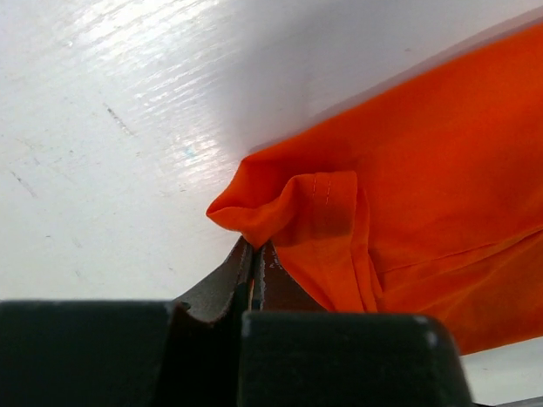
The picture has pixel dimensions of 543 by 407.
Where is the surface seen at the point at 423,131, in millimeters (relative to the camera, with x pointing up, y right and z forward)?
(32, 67, 150)

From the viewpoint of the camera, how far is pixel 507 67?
0.136 meters

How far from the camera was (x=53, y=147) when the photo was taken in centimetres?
15.7

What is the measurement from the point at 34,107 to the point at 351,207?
147mm

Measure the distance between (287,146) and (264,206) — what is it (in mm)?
30

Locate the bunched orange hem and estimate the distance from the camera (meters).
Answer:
(299,210), 0.157 meters

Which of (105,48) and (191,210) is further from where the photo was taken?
(191,210)

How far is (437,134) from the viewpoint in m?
0.152

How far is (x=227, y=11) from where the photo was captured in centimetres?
12.6

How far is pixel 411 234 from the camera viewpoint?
0.591 ft

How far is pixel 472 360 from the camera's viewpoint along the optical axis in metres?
0.274

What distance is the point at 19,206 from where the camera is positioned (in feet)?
0.579

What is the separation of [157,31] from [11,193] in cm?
11.5

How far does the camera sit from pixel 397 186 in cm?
16.6

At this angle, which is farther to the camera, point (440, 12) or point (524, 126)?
point (524, 126)

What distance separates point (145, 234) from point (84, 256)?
0.043 m

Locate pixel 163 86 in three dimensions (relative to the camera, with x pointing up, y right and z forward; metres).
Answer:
(0.049, -0.045, 0.142)

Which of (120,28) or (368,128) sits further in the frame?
(368,128)
